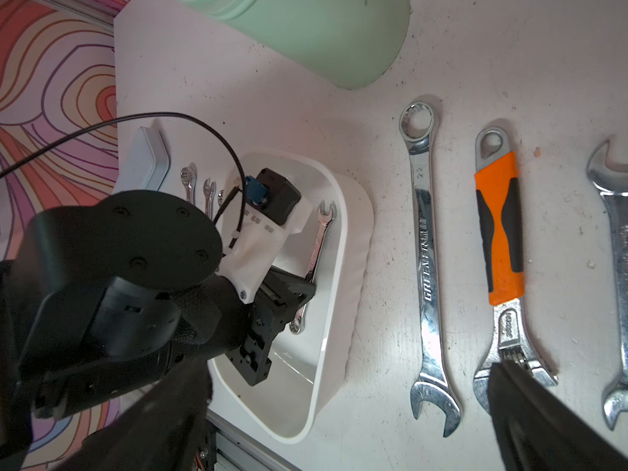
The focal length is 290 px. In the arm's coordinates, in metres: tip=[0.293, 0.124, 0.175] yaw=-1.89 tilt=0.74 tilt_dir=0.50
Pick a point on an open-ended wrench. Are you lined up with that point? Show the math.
Open-ended wrench: at (430, 389)
Where the gripper would land if lowered vertically: (473, 282)
Offset right in the image ≈ -0.035 m
Offset up in the image ≈ -0.089 m
Image right, in the arm's axes = (cos(yaw), sin(yaw)) = (cos(-1.89), sin(-1.89)) = (-0.314, -0.949)
Image up, in the arm's axes = (-sin(yaw), cos(yaw)) = (0.949, -0.314)
Move = offset right × image right + offset up × image up = -0.035 × (-0.314, -0.949) + (-0.089) × (0.949, -0.314) = (-0.073, 0.061) m
Goal = tip + move = (0.293, 0.124) + (-0.073, 0.061) = (0.220, 0.185) m
Distance to move = √((-0.073)² + 0.061²) = 0.095 m
Lined up (within 0.02 m)? 0.095 ≥ 0.02, so no
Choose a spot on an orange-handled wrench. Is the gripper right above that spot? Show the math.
Orange-handled wrench: at (496, 171)
Where the gripper would land if lowered vertically: (473, 282)
Offset right in the image ≈ 0.019 m
Offset up in the image ≈ 0.081 m
Image right, in the arm's axes = (cos(yaw), sin(yaw)) = (cos(-1.89), sin(-1.89)) = (-0.314, -0.949)
Image up, in the arm's axes = (-sin(yaw), cos(yaw)) = (0.949, -0.314)
Move = offset right × image right + offset up × image up = 0.019 × (-0.314, -0.949) + 0.081 × (0.949, -0.314) = (0.071, -0.043) m
Goal = tip + move = (0.293, 0.124) + (0.071, -0.043) = (0.364, 0.081) m
Distance to move = √(0.071² + (-0.043)²) = 0.083 m
Lined up (within 0.02 m)? 0.083 ≥ 0.02, so no
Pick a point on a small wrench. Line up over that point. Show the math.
Small wrench: at (323, 216)
Where the gripper would land if lowered vertically: (473, 282)
Offset right in the image ≈ -0.154 m
Offset up in the image ≈ 0.049 m
Image right, in the arm's axes = (cos(yaw), sin(yaw)) = (cos(-1.89), sin(-1.89)) = (-0.314, -0.949)
Image up, in the arm's axes = (-sin(yaw), cos(yaw)) = (0.949, -0.314)
Move = offset right × image right + offset up × image up = -0.154 × (-0.314, -0.949) + 0.049 × (0.949, -0.314) = (0.095, 0.131) m
Goal = tip + move = (0.293, 0.124) + (0.095, 0.131) = (0.388, 0.255) m
Distance to move = √(0.095² + 0.131²) = 0.162 m
Lined up to begin with (within 0.02 m)? 0.162 ≥ 0.02, so no
